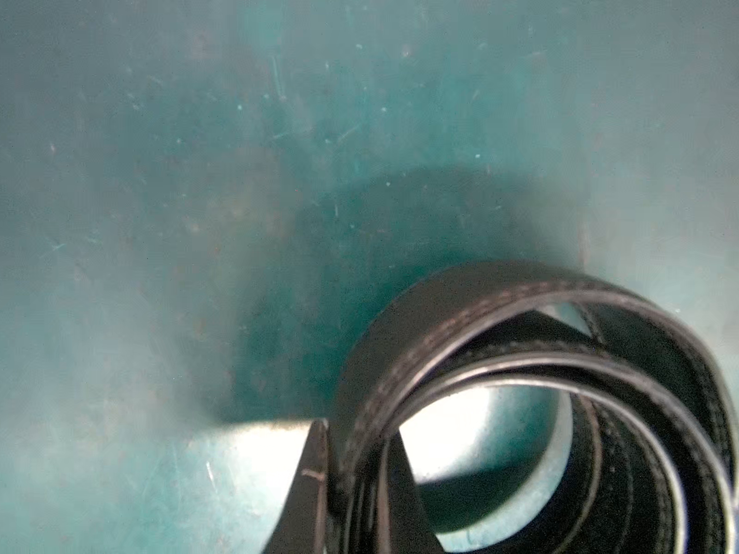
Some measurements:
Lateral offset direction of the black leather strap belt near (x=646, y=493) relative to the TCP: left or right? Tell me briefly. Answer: I'm going with right.
